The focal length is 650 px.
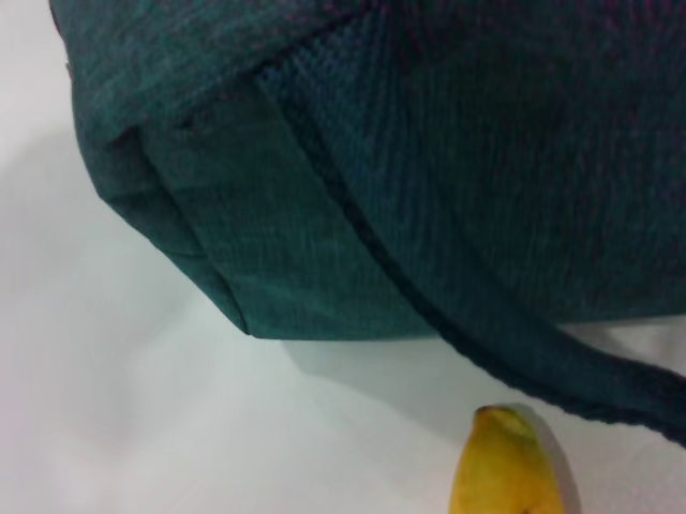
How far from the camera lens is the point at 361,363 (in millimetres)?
243

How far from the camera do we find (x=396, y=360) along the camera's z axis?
241 millimetres

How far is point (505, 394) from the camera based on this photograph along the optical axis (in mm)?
229

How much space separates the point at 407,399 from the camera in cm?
23.5

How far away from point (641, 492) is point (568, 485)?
2.2cm

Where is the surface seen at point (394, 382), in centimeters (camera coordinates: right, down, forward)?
(1.6, 4.6, 23.8)

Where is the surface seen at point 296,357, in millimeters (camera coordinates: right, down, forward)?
(-21, 38, 250)

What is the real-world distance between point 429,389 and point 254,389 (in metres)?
0.067

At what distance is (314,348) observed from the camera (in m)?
0.250

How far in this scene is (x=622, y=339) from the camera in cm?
22.8

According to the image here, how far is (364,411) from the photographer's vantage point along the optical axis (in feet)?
0.776

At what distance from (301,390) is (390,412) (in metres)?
0.035

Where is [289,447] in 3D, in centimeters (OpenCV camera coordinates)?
(-2.2, 6.9, 23.8)

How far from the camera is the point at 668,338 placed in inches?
8.85

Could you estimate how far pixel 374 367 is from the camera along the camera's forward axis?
242 millimetres
